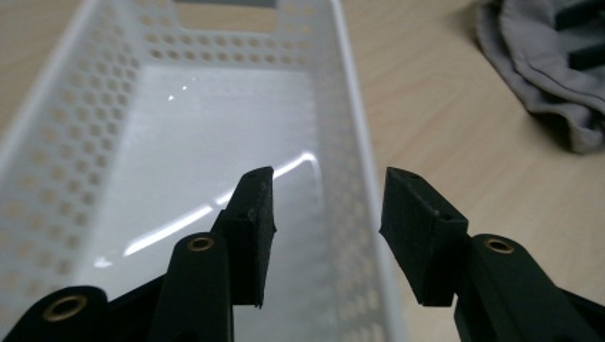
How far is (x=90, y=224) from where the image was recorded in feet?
0.65

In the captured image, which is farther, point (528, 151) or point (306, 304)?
point (528, 151)

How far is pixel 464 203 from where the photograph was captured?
0.24m

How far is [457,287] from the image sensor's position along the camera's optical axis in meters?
0.07

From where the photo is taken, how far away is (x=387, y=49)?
1.072 feet

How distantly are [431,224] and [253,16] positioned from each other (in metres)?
0.33

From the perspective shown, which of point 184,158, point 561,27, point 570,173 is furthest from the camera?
point 561,27

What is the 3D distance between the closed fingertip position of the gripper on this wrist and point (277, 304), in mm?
106

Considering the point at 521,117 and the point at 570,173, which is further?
the point at 521,117

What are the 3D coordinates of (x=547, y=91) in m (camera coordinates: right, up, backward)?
(0.235, 0.076, -0.295)

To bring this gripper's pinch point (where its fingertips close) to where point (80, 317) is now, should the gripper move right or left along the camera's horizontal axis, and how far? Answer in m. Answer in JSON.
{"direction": "left", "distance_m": 0.047}

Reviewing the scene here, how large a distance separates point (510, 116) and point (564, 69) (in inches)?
3.52

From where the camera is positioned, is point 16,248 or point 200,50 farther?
point 200,50

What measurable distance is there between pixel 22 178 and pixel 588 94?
408mm

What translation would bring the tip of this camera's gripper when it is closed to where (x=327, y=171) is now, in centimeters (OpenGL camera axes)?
(0.8, 0.7, -11.2)

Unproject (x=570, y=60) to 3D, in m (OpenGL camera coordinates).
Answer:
(0.282, 0.117, -0.324)

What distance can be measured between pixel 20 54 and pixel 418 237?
0.36m

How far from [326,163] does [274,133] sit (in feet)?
0.17

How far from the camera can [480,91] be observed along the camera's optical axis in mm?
306

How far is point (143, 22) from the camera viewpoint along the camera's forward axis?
0.835 feet

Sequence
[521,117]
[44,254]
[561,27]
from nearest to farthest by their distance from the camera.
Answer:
[44,254] < [521,117] < [561,27]

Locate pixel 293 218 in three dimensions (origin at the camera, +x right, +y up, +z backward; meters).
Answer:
(-0.007, -0.033, -0.217)

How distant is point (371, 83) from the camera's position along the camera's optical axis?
29.7cm

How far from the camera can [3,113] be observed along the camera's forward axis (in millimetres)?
240

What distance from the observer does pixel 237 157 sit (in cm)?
23.9

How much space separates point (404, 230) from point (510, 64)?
331 millimetres

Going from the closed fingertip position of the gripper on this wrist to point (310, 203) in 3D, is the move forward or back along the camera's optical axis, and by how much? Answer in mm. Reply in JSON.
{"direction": "forward", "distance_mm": 111}
